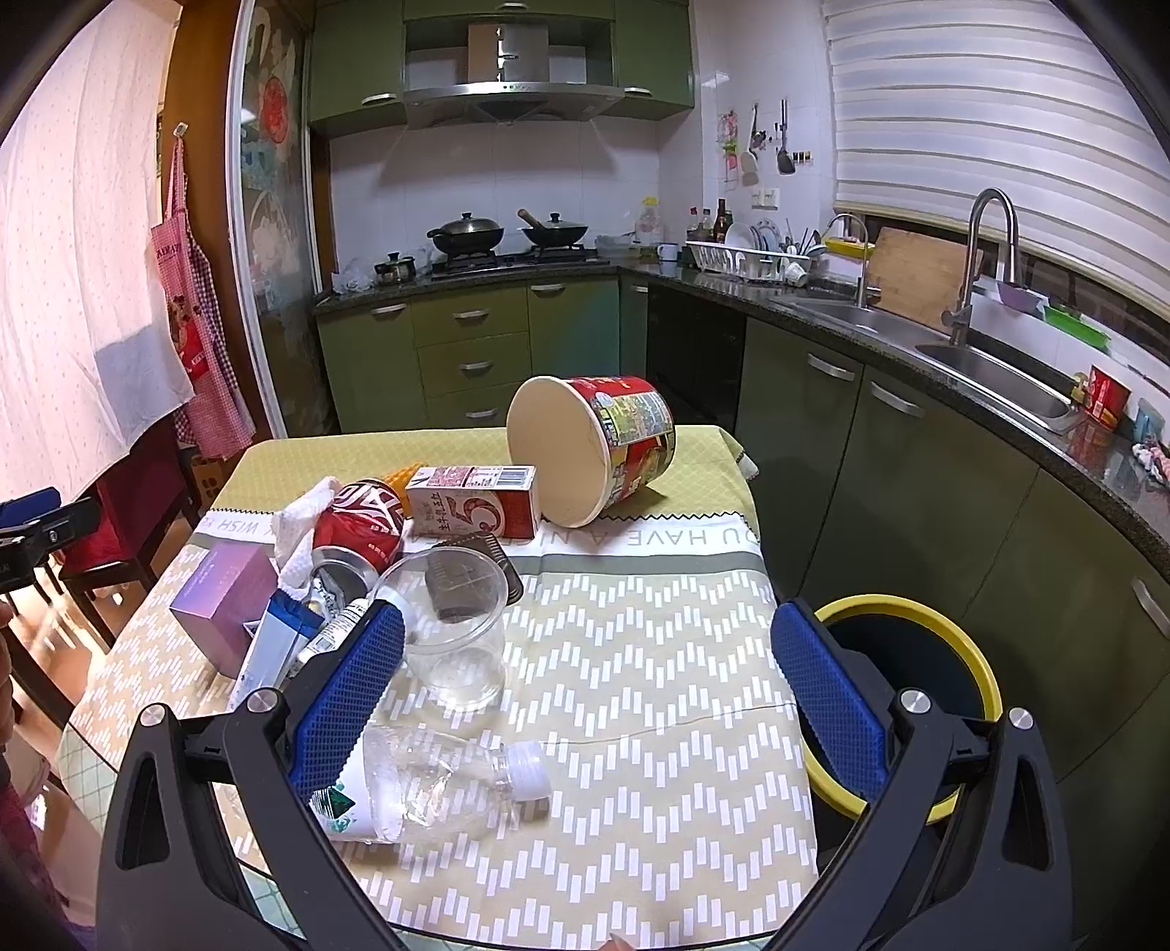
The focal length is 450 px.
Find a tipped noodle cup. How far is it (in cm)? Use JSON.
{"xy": [591, 448], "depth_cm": 35.6}
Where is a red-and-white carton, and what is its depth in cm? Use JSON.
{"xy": [473, 502], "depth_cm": 37.5}
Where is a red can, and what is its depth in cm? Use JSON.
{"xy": [360, 521], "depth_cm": 32.1}
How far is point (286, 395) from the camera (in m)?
1.173
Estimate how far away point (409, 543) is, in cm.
38.7
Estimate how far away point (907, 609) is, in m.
0.354
